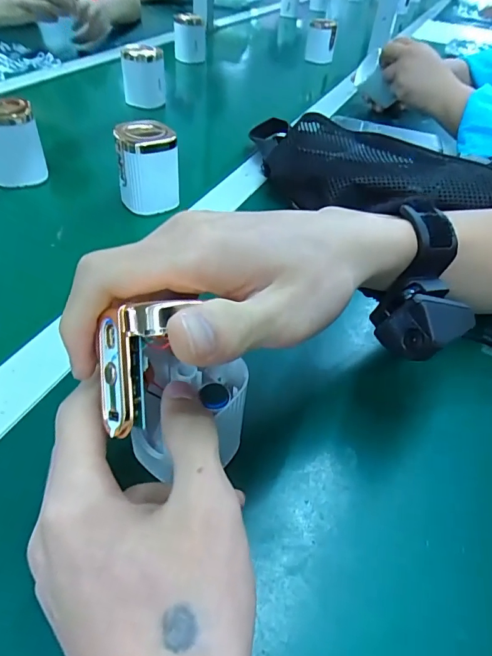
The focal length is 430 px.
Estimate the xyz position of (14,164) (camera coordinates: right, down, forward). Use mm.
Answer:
(-243, -171, 454)

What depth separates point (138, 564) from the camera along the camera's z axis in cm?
14.0

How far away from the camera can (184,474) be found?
15.9 centimetres

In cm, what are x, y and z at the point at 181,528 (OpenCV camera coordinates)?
(-2.2, 6.8, 14.7)

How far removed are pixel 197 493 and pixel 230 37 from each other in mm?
1464

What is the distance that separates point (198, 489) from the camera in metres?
0.16

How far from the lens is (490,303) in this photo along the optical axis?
31.7 centimetres

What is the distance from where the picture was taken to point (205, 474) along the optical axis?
6.31 inches

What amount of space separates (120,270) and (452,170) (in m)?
0.35

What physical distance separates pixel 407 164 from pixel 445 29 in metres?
1.44

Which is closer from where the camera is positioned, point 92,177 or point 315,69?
point 92,177

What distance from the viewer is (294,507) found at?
232mm

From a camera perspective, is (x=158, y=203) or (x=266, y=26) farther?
(x=266, y=26)

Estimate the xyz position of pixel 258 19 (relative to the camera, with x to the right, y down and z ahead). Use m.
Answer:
(0.038, -0.951, 1.335)

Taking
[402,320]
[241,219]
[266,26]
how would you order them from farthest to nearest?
[266,26] → [402,320] → [241,219]

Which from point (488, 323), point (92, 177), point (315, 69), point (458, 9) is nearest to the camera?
point (488, 323)

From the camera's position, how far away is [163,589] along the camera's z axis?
13.7 cm

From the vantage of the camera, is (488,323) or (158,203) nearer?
(488,323)

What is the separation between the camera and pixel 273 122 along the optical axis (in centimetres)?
56.6

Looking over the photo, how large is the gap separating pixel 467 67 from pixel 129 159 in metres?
0.62

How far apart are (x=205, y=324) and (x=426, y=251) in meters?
0.15

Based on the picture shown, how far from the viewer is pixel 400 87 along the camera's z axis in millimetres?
592

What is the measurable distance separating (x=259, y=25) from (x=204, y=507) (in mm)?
1558
